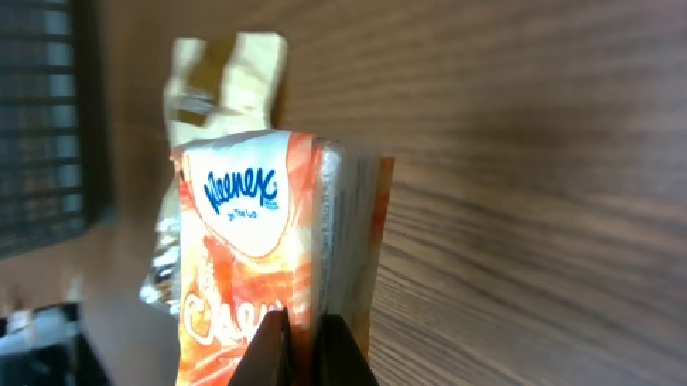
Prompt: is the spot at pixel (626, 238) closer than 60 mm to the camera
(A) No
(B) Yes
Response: A

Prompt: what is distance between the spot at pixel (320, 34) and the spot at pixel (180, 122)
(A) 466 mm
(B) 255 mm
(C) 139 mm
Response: C

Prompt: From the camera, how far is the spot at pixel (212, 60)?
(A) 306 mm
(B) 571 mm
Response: A

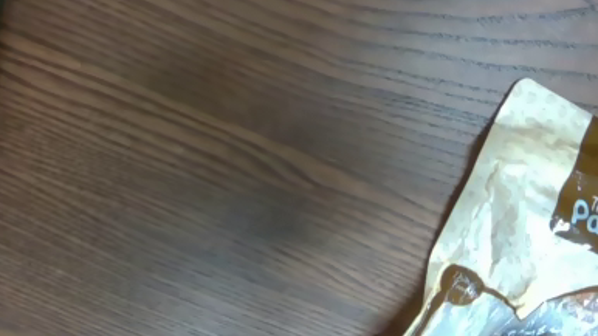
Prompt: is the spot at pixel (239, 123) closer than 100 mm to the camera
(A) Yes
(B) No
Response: B

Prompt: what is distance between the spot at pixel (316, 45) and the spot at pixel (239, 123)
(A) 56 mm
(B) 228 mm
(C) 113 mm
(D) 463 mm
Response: A

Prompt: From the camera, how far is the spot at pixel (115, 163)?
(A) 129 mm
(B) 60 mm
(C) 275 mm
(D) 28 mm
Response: C

